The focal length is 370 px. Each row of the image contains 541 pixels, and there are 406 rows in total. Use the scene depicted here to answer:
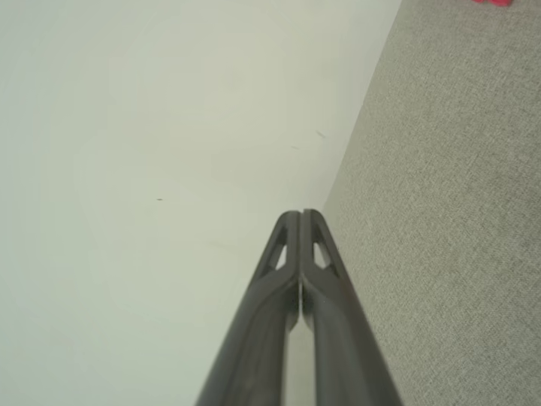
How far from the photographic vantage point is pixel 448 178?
0.776ft

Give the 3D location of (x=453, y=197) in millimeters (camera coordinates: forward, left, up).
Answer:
(226, -119, 4)

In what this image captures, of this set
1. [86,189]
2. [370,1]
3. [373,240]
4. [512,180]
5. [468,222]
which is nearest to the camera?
[512,180]

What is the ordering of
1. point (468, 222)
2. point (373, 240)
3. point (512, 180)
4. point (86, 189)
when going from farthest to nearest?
point (86, 189) → point (373, 240) → point (468, 222) → point (512, 180)

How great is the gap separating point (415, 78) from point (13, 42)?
0.497 meters

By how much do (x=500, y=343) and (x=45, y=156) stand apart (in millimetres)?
607

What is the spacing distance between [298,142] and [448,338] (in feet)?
1.484

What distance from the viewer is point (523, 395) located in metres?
0.147

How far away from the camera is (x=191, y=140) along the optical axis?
0.603 meters

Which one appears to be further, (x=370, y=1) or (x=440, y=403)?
(x=370, y=1)

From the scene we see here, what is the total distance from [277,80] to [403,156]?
0.312 meters

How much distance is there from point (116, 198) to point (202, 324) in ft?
0.984

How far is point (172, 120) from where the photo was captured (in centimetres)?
59.5

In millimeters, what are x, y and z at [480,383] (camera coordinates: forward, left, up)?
(171, -106, -92)

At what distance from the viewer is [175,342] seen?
742 millimetres

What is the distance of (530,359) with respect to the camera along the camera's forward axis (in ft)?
0.482

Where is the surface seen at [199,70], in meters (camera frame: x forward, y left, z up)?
(0.566, 0.104, 0.198)

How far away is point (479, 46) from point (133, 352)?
2.468ft

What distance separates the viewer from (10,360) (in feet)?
2.295

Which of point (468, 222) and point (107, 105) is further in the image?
point (107, 105)

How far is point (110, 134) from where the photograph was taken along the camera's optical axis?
0.564m

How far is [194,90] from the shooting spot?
57.9 cm

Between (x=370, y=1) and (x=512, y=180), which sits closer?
(x=512, y=180)
